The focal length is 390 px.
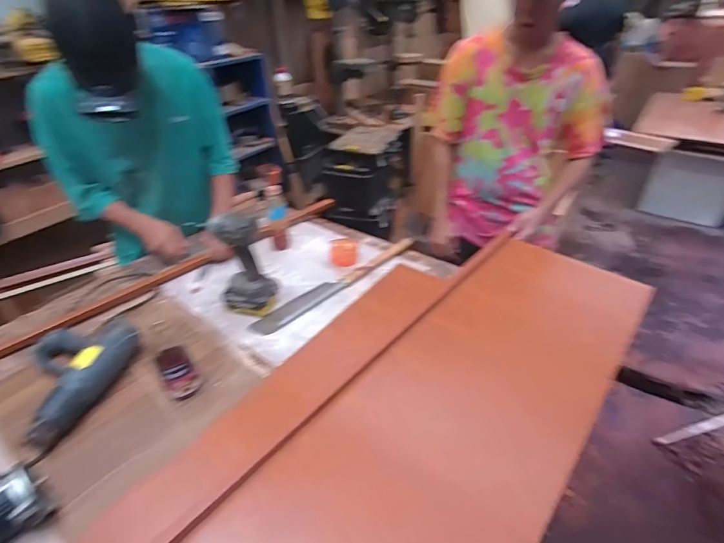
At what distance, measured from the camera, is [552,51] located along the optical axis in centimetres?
108.9

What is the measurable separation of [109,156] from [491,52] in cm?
111.7

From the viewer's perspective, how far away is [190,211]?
3.990 ft

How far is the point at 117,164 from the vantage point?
1.08 metres

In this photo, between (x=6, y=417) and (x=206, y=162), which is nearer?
(x=6, y=417)

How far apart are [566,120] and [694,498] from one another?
54.83 inches

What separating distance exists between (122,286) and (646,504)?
1.87 meters

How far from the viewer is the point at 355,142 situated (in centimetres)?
245.3

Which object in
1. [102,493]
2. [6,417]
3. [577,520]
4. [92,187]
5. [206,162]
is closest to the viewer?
[102,493]

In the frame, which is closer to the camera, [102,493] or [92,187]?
[102,493]

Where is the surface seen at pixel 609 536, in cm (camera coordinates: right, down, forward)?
(83.1, 89.1, 131.3)

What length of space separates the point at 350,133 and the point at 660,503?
2.41m

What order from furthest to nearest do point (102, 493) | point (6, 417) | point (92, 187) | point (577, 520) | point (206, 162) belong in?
point (577, 520), point (206, 162), point (92, 187), point (6, 417), point (102, 493)

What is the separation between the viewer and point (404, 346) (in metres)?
0.79

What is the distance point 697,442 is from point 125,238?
223.4 centimetres

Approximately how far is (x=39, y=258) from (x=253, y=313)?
146.9 centimetres

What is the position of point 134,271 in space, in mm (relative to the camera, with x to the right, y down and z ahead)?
(-645, 1, 1110)

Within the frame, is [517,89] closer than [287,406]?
No

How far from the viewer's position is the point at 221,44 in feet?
6.74

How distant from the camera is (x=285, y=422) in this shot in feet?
2.28

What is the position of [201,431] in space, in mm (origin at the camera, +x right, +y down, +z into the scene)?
(-284, 282, 689)

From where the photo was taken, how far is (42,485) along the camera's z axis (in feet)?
1.84

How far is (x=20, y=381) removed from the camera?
0.83 meters
